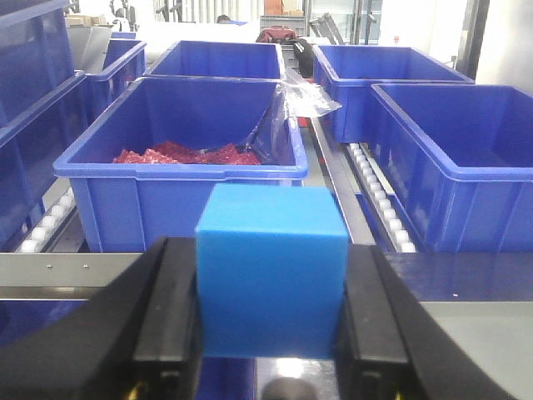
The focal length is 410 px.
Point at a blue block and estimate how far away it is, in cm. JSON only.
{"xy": [271, 267], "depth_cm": 9.2}
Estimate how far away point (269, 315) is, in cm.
10.0
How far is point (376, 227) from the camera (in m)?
0.794
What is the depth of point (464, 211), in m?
0.612
